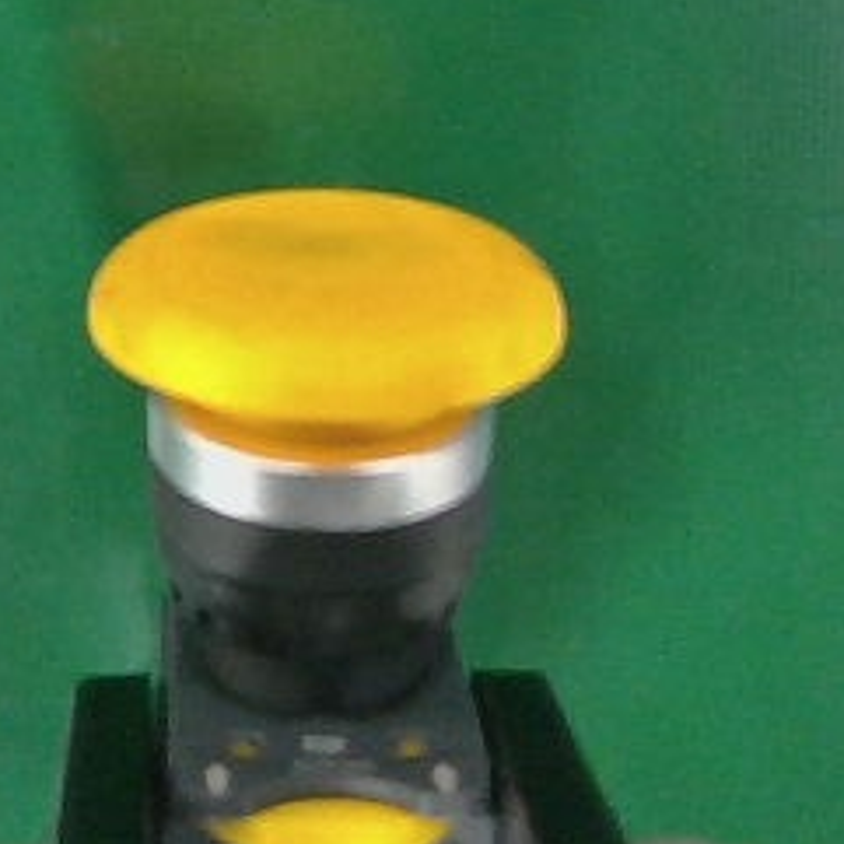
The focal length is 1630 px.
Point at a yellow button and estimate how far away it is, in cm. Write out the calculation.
Pixel: (327, 327)
Edges: (92, 325), (562, 325)
Span in the image = 562 - 92 = 470 px
True span ≈ 4.2 cm
Distance = focal length · true span / span in the image = 1630 · 4.2 / 470 = 14.6 cm
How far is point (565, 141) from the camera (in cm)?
16.6
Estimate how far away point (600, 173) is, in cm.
16.8
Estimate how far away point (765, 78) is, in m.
0.166
